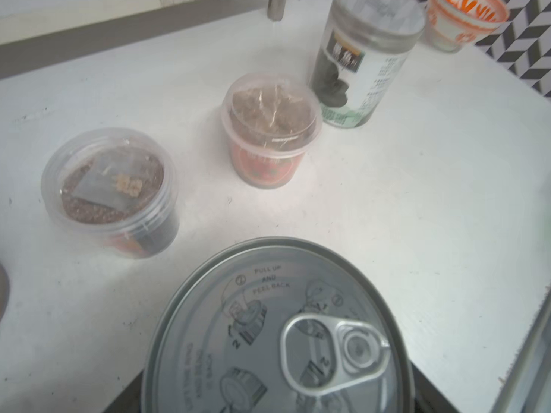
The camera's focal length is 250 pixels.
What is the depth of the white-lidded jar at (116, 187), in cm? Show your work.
True size ≈ 6.9 cm
Edge pixels: (94, 240), (140, 132)
Apparent size = √((140 − 94)² + (240 − 132)²) = 117 px
Distance from the camera = focal length × true size / apparent size = 250 × 6.9 / 117 = 14.7 cm
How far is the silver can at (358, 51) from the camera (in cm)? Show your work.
True size ≈ 7.6 cm
Edge pixels: (321, 41), (402, 64)
Apparent size = √((402 − 321)² + (64 − 41)²) = 84 px
Distance from the camera = focal length × true size / apparent size = 250 × 7.6 / 84 = 22.6 cm
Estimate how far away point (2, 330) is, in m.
0.159
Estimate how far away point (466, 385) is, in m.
0.190
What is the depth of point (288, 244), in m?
0.098
